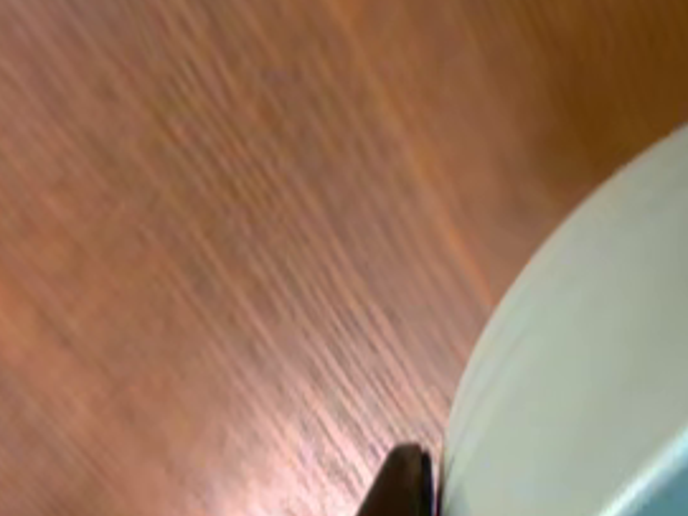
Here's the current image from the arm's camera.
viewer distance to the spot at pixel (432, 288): 14.2 centimetres.
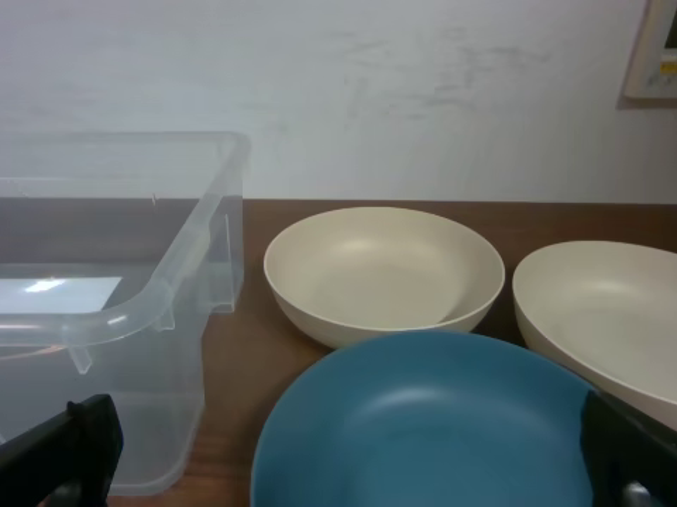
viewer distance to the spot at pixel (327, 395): 27.6 centimetres.
